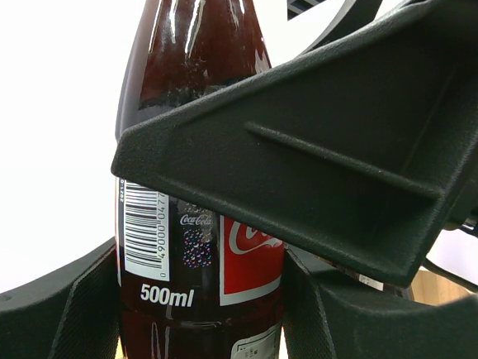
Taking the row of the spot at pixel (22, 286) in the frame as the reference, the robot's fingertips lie above it.
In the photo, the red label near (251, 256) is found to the right of the gripper.
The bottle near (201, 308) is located 5 cm from the end effector's fingertips.
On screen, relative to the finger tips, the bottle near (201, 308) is lower.
